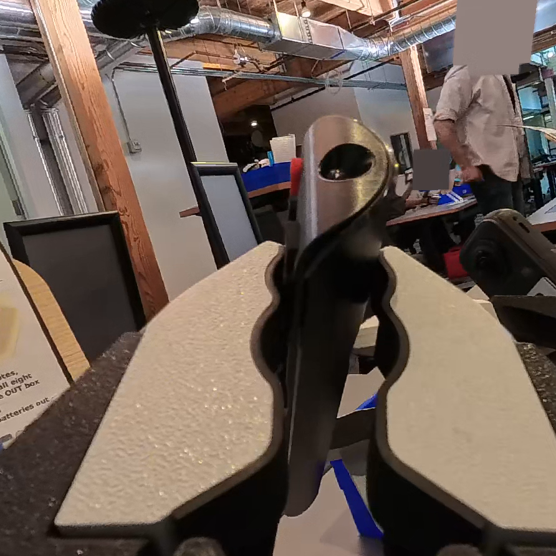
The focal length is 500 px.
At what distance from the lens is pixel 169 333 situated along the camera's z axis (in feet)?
0.317

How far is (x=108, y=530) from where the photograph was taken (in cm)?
6.5

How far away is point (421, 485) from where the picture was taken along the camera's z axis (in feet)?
0.216

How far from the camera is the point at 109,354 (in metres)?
0.093

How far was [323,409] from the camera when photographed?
0.132 metres
